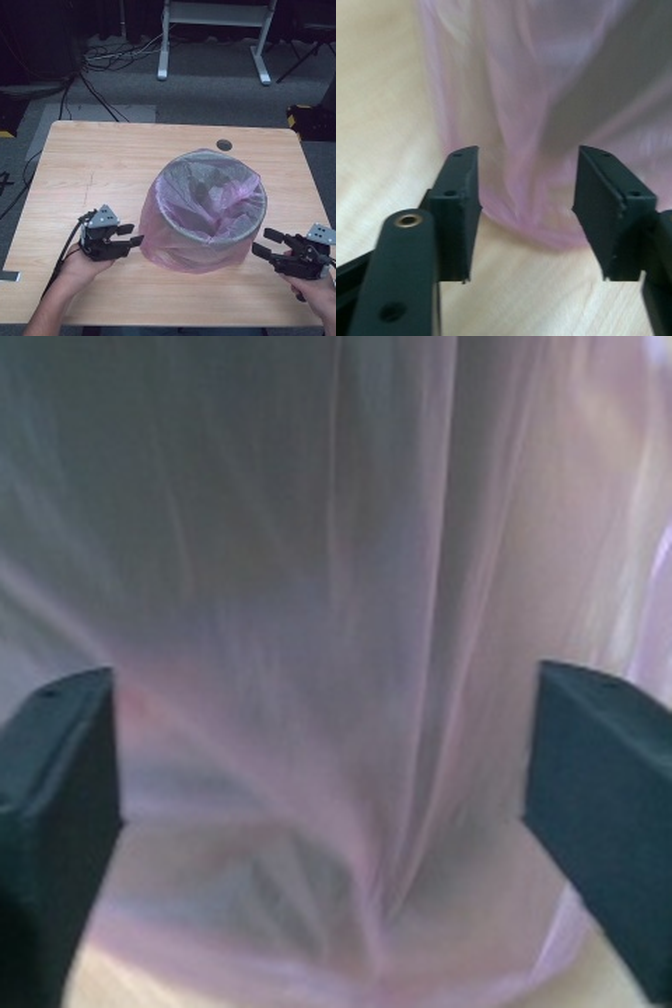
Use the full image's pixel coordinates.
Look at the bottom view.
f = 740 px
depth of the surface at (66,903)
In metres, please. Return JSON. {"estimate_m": 0.074}
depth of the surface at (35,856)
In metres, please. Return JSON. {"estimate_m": 0.065}
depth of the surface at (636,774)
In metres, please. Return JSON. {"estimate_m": 0.081}
